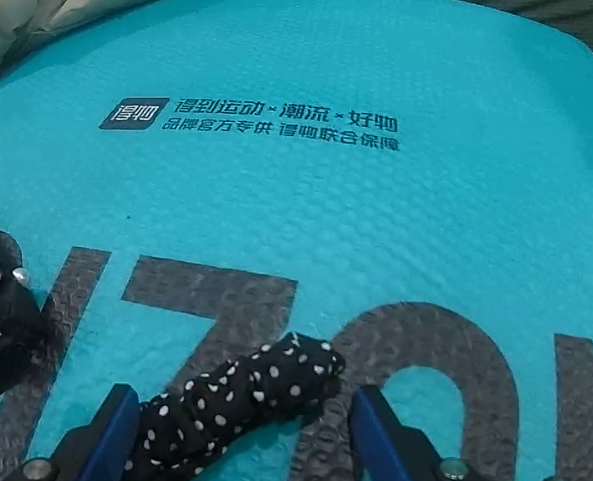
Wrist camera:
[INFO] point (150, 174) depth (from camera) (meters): 0.197
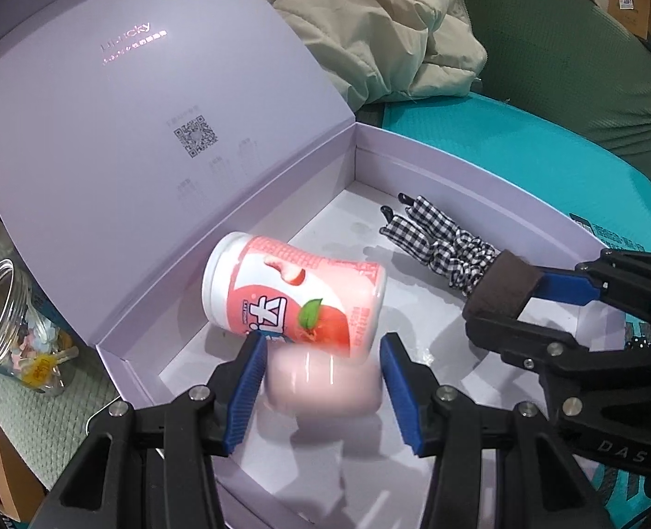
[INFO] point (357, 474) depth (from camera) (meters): 0.114
